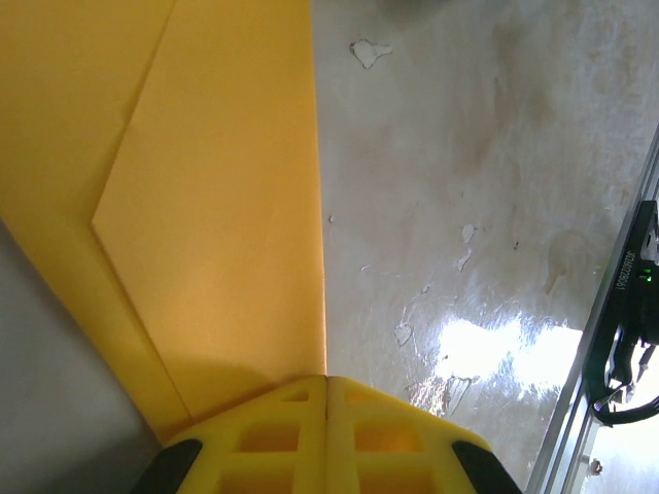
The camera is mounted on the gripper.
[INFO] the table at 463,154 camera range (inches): 5.4
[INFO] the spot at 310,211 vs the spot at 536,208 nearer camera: spot at 310,211
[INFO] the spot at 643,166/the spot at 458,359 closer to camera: spot at 458,359
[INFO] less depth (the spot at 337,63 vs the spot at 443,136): spot at 337,63
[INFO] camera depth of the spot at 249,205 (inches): 3.0
